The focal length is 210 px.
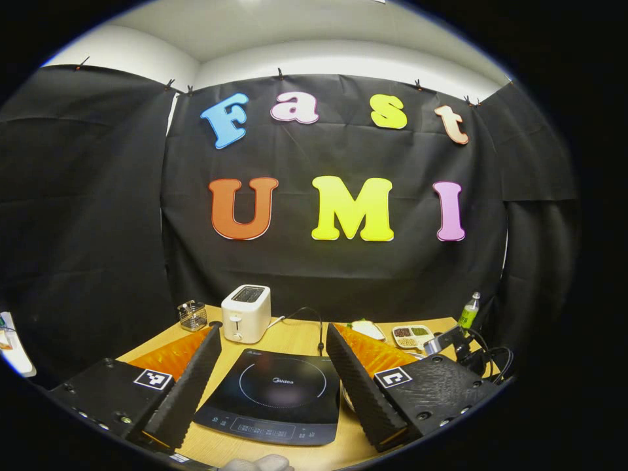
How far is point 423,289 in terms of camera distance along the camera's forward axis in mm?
825

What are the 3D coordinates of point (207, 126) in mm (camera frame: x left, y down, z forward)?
(504, -635, 818)

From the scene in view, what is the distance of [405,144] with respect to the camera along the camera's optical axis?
0.83m

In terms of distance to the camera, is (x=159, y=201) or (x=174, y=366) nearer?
(x=174, y=366)

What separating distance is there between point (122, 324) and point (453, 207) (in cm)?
156.8

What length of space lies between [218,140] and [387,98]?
0.90 meters

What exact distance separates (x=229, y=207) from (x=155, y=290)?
0.57 meters

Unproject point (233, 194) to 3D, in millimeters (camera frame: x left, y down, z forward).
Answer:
(336, -201, 826)

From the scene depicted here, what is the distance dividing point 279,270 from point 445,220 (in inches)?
30.34

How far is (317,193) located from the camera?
83.9 centimetres

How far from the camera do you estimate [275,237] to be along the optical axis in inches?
32.86

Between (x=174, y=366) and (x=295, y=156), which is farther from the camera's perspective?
(x=295, y=156)

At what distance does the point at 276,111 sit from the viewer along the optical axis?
0.82 m

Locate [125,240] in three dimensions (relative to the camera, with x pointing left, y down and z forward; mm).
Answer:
(753, 20, 589)

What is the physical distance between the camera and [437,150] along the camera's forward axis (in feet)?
2.64

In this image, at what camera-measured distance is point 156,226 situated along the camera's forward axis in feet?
2.45

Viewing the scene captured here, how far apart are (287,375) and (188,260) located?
29.43 inches

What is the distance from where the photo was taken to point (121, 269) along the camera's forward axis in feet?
1.85

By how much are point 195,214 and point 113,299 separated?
57.7 cm

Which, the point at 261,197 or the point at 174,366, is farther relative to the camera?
the point at 261,197

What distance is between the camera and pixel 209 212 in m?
0.83
